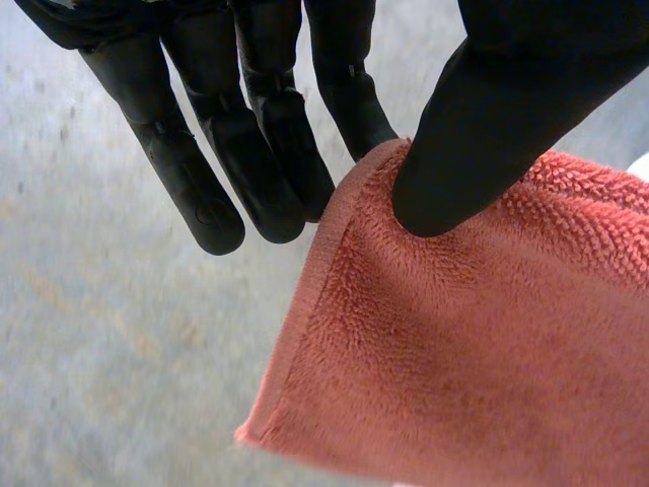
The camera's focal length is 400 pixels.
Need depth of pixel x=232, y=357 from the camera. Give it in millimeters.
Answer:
621 millimeters
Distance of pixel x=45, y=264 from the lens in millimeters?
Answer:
599 millimeters
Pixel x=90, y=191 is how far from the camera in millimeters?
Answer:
623 millimeters
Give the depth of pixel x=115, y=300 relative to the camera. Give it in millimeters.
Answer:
607 millimeters
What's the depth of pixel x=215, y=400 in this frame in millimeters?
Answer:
608 millimeters
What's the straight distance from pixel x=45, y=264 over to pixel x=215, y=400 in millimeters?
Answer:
331 millimeters
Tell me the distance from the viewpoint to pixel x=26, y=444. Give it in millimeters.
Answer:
559 millimeters
